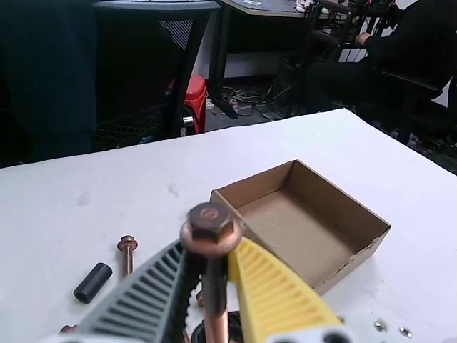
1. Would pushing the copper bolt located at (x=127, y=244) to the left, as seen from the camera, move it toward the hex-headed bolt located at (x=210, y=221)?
no
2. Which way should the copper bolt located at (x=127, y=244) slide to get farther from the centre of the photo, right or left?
left
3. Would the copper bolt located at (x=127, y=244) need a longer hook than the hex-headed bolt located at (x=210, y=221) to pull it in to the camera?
yes
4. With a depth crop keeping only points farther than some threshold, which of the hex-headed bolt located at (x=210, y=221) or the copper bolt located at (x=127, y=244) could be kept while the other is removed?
the copper bolt
